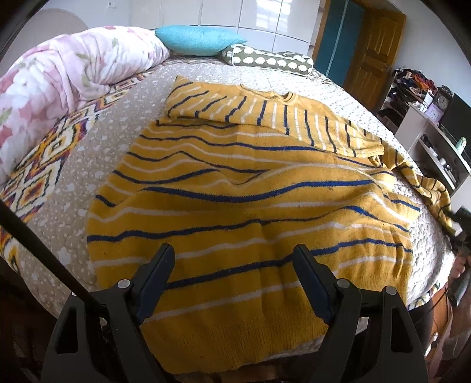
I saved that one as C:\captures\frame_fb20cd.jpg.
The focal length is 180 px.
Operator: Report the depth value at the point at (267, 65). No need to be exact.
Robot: 62 cm.
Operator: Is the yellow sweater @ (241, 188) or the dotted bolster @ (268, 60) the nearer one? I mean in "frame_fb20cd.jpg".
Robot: The yellow sweater.
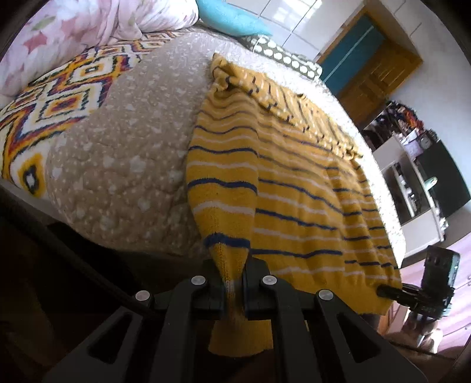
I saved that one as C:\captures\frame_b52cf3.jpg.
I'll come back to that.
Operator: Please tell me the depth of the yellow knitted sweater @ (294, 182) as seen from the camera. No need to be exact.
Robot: 21 cm.
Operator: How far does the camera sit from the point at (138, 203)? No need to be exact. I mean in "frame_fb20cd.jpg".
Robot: 13 cm.
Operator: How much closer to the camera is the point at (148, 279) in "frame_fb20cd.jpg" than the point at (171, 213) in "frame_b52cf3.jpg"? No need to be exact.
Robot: 7 cm.
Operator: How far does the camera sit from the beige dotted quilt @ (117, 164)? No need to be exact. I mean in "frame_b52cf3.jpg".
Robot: 13 cm.
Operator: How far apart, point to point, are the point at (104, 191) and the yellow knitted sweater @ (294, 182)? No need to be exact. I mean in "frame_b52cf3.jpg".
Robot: 20 cm.
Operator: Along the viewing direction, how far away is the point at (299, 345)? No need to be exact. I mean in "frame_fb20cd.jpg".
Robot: 10 cm.
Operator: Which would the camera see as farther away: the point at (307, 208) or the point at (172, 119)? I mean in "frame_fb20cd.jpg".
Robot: The point at (172, 119).
